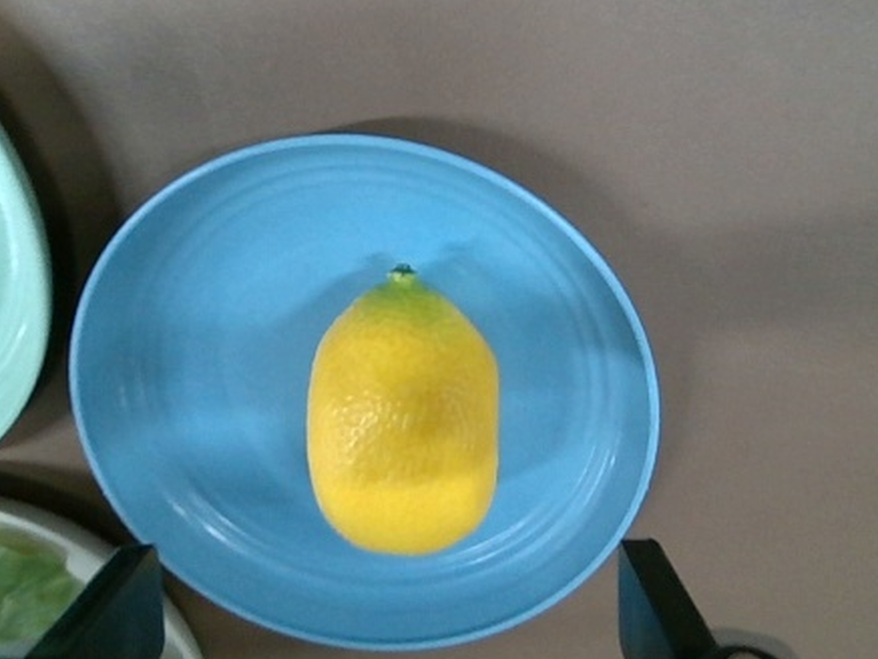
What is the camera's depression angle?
~64°
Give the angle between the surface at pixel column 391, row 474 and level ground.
~10°
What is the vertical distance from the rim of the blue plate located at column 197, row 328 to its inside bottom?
~1.6 centimeters
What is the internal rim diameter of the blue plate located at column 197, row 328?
~19.2 centimeters
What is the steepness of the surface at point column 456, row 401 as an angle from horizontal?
~43°
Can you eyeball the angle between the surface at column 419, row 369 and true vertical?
~53°
